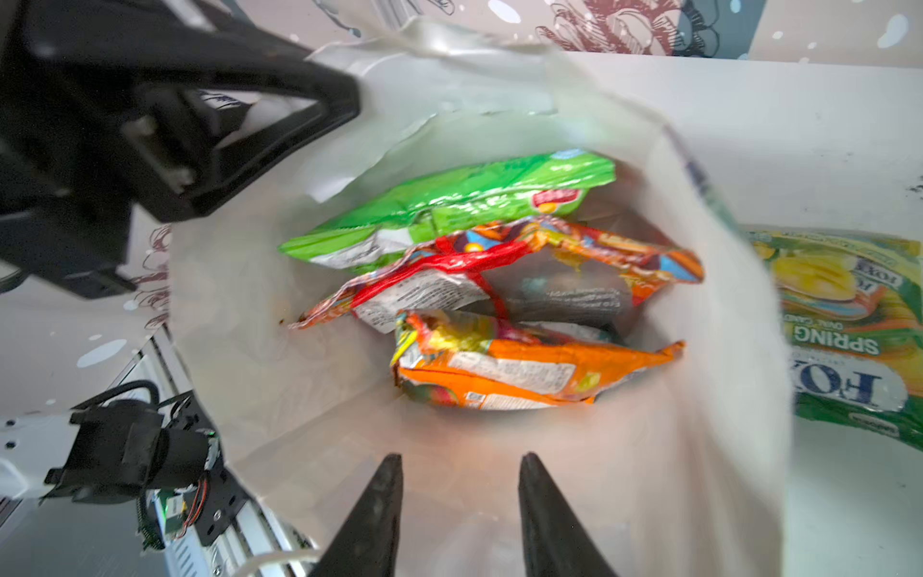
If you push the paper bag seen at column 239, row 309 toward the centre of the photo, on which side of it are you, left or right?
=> Left.
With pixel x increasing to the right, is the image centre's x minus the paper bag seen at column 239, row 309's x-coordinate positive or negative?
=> Positive.
